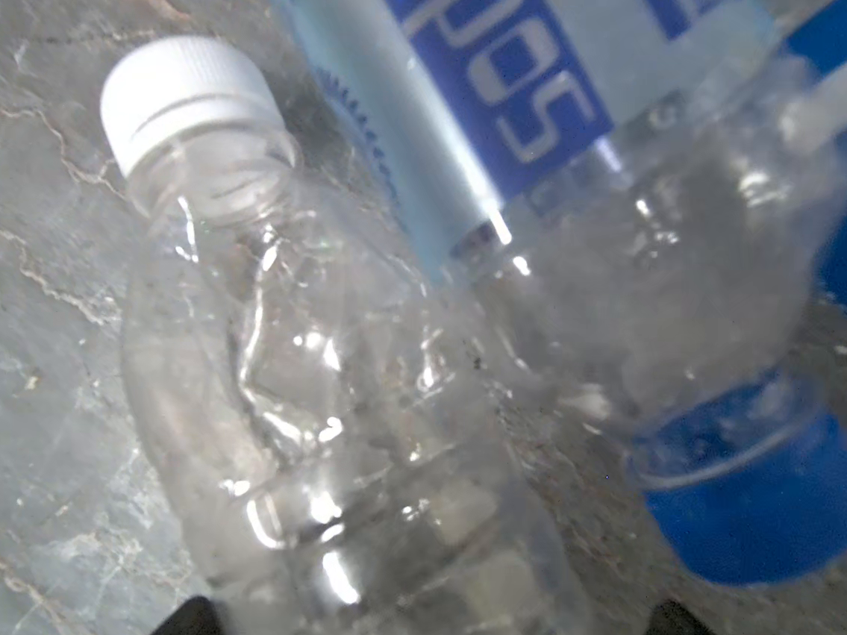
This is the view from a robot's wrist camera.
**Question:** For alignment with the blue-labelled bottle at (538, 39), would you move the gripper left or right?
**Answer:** right

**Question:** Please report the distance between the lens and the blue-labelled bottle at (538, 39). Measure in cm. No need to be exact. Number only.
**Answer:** 6

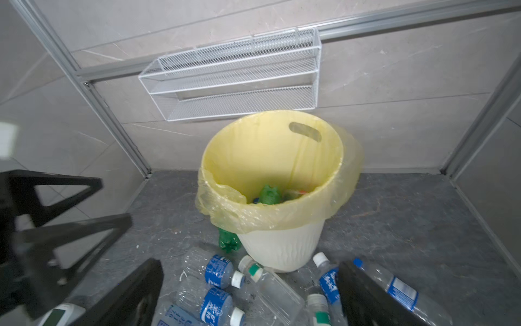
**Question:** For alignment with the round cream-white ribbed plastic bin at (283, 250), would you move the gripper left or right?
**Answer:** right

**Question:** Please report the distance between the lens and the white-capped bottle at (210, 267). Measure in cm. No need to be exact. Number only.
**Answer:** 44

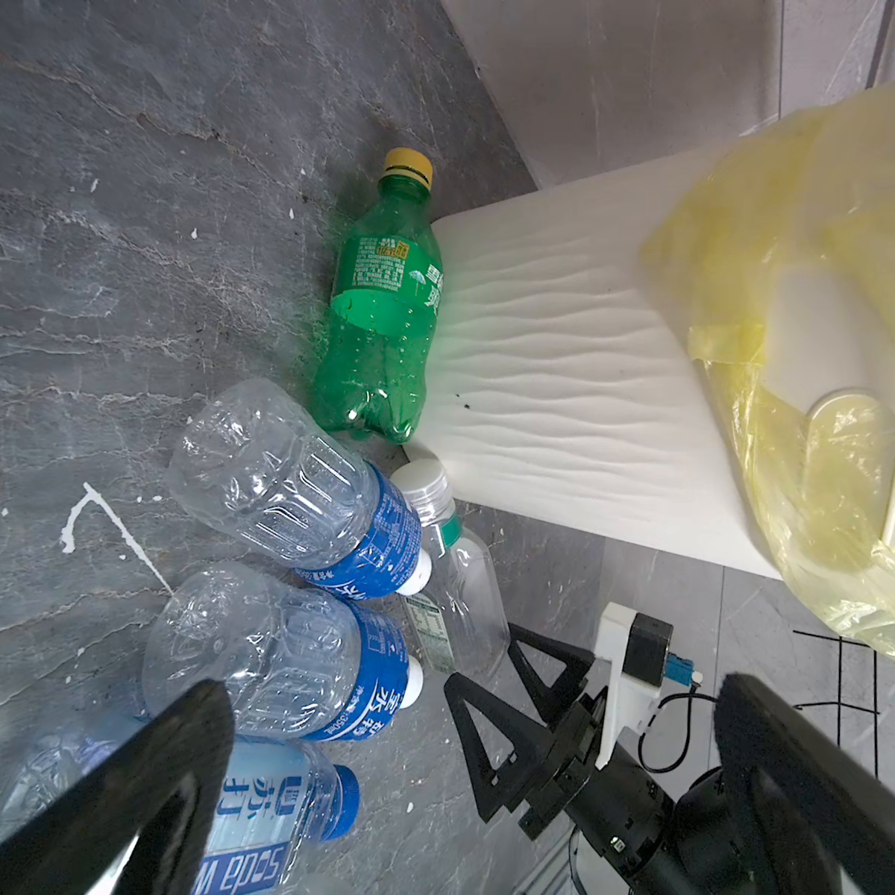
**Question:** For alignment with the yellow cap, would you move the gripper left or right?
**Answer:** left

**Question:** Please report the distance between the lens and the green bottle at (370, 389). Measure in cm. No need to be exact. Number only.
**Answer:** 27

